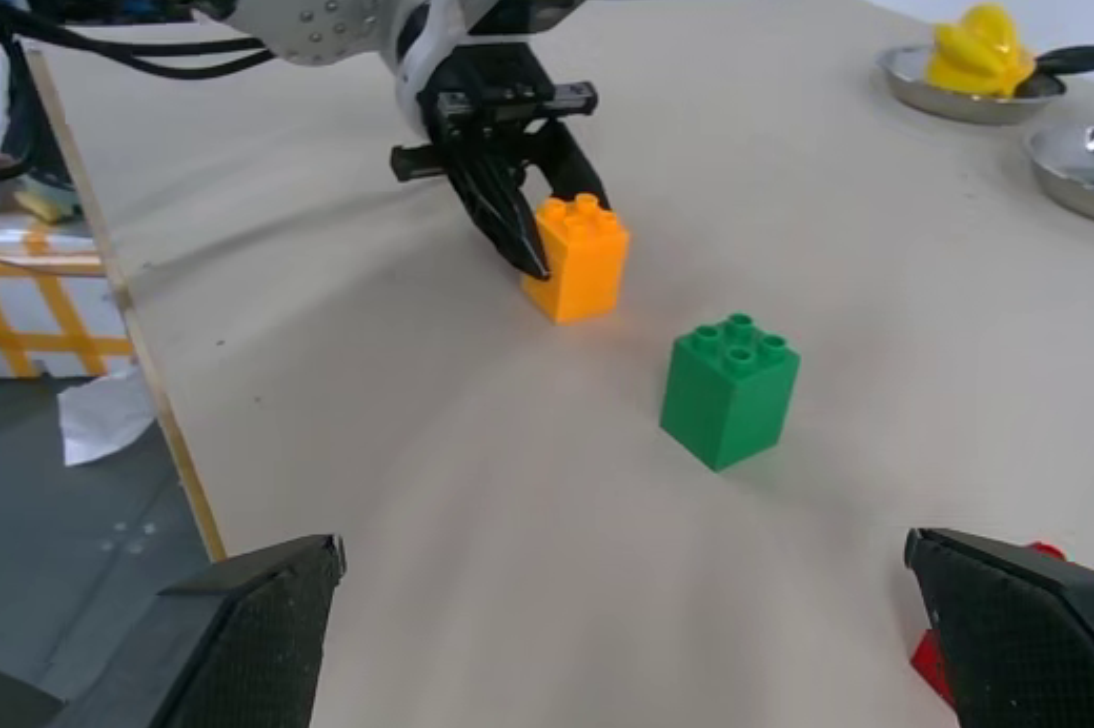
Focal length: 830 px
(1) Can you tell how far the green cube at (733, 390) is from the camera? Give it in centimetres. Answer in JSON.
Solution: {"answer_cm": 27.1}
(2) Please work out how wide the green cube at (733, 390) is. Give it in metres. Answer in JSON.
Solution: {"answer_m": 0.044}
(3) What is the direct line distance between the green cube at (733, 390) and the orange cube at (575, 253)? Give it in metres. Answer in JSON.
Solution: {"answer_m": 0.105}
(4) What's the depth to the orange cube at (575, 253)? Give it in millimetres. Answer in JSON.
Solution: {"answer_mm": 336}
